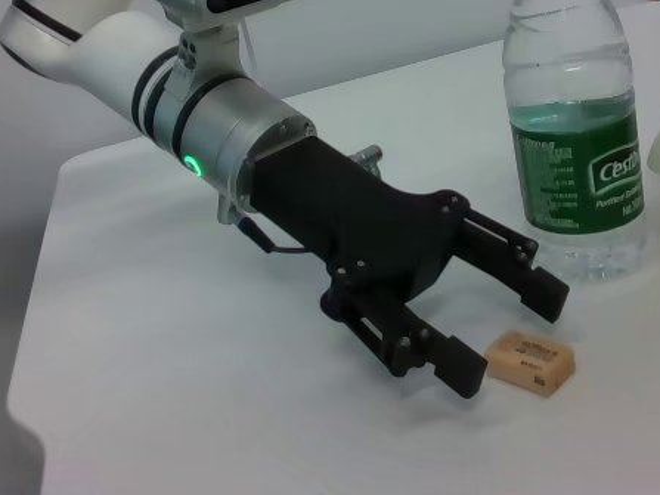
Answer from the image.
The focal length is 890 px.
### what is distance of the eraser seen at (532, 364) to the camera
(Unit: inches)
approx. 14.8 in

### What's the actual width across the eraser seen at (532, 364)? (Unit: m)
approx. 0.023 m

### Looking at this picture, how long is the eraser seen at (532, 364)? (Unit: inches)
approx. 1.4 in

